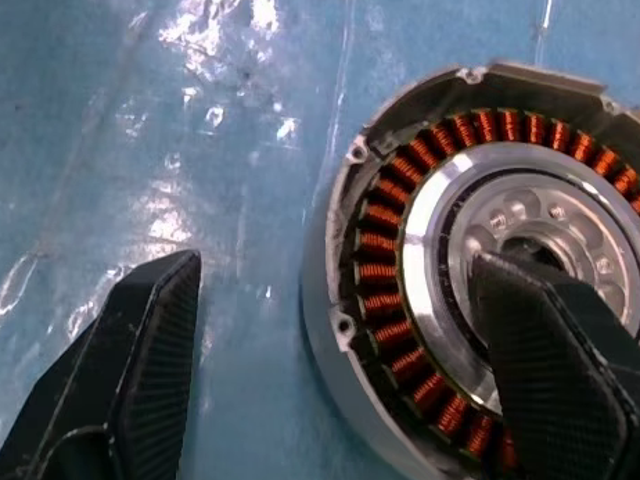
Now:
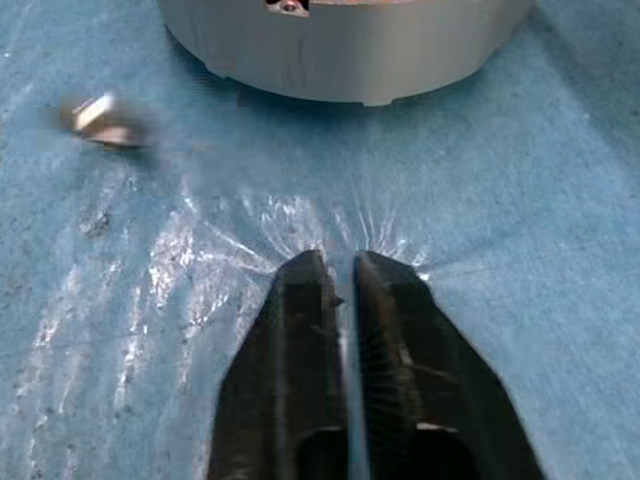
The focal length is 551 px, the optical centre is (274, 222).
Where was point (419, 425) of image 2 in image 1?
on the gripper
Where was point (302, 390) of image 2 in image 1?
on the gripper
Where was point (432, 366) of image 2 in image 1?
on the gripper
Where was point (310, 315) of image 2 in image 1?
on the gripper
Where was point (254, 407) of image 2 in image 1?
on the gripper
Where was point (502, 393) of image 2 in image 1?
on the gripper
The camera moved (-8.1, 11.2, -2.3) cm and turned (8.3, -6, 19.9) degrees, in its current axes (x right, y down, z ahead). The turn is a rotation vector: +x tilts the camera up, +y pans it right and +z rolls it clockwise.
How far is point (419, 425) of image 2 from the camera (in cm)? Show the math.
In image 1: it moves with the camera, so can't triangulate
Depth by eye ~ 6.0 cm
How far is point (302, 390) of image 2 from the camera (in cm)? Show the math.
In image 1: it moves with the camera, so can't triangulate
Depth by eye ~ 6.3 cm
